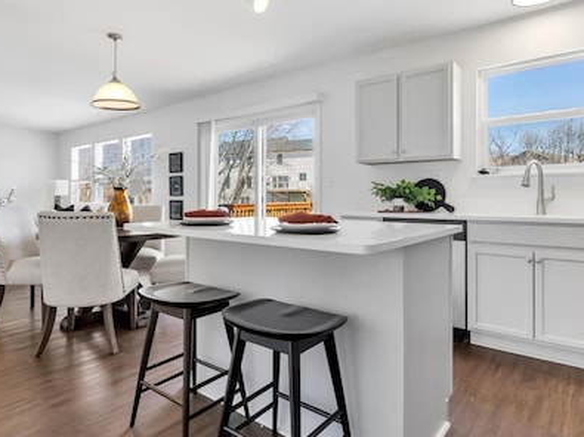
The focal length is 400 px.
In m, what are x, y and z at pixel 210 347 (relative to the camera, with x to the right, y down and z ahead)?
(-0.43, 0.66, 2.06)

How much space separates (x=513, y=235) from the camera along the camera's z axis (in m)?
2.70

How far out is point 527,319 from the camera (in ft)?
8.80

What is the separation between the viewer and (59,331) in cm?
308

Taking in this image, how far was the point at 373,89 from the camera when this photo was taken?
3513mm

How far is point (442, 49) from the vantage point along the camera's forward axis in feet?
11.2

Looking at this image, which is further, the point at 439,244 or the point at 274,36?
the point at 274,36

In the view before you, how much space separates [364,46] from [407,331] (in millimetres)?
2925

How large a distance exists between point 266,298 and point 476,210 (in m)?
2.29

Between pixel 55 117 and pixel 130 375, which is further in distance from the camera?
pixel 55 117

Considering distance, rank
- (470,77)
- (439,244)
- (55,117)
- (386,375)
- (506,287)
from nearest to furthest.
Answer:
(386,375) → (439,244) → (506,287) → (470,77) → (55,117)

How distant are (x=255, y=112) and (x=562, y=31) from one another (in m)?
2.97

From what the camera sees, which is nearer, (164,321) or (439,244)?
(439,244)

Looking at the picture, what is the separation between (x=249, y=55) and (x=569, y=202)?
2949 mm

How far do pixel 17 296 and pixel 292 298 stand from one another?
12.4ft

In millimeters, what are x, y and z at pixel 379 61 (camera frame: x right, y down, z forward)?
(815, -1511, 3757)

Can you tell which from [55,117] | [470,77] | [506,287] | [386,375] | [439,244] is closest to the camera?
[386,375]

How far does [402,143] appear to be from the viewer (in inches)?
134

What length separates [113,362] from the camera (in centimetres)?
252

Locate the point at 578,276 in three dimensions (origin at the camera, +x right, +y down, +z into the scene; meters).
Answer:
(1.69, 0.34, 2.51)

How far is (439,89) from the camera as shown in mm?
3199

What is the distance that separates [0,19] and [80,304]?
2303 mm

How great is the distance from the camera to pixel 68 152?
776 centimetres
